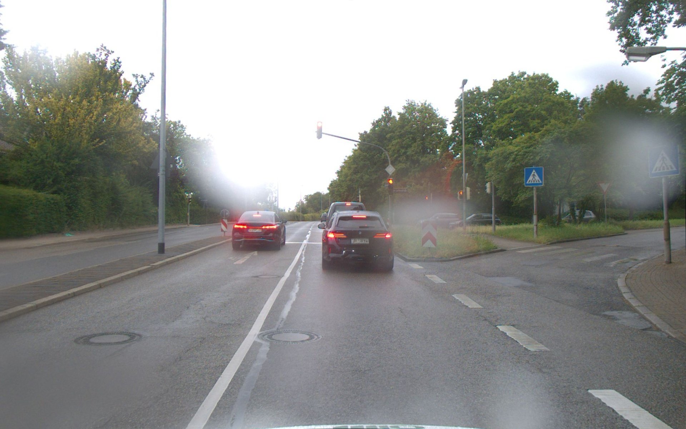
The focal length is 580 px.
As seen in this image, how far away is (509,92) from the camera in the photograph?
58.8 metres

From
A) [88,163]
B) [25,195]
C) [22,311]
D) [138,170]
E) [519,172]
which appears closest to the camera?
[22,311]

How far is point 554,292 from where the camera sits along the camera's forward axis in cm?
1120

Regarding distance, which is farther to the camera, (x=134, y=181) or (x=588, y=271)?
(x=134, y=181)

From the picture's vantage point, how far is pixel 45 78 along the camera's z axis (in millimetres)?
35609

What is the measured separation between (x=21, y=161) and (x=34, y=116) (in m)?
5.74

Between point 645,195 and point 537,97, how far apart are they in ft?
47.5

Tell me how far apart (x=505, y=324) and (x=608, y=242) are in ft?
63.9

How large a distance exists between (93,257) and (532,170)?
61.7 feet

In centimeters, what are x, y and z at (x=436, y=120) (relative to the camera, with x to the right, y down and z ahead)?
(1072, -1055, 7082)

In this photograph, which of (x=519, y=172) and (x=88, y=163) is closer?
(x=519, y=172)

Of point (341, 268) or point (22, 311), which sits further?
point (341, 268)

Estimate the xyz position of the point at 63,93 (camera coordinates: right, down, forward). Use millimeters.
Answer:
(-17297, -6794, 34999)

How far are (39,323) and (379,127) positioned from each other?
71.4 meters

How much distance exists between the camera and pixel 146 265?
15.0 meters

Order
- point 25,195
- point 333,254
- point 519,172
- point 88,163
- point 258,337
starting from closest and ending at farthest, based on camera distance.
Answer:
1. point 258,337
2. point 333,254
3. point 25,195
4. point 519,172
5. point 88,163

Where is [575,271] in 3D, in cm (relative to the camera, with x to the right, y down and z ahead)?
(583, 147, 1483)

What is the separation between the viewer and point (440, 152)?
211 ft

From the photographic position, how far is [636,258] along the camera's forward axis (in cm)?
1826

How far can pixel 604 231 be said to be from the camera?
1222 inches

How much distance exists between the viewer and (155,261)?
16105 millimetres

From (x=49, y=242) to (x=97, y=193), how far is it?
37.1 ft

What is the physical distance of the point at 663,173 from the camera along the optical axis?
16408mm
